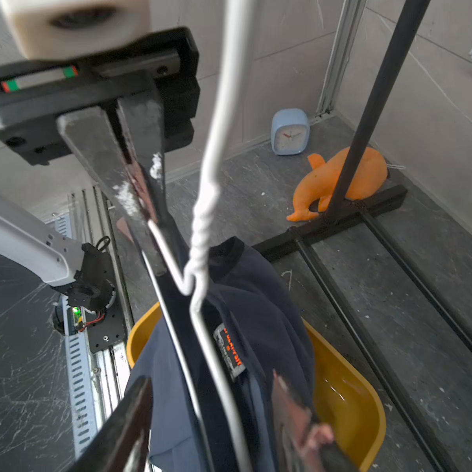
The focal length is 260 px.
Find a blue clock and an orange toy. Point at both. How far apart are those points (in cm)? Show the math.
Blue clock: pixel (290, 132), depth ≈ 65.6 cm
Orange toy: pixel (368, 175), depth ≈ 55.3 cm
Offset across the image ≈ 18.1 cm
Depth offset = 65.6 - 55.3 = 10.3 cm
Distance = sqrt(offset across the image^2 + depth offset^2) = sqrt(18.1^2 + 10.3^2) = 20.8 cm
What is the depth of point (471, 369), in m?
0.43
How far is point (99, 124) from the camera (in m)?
0.12
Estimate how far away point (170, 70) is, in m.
0.14
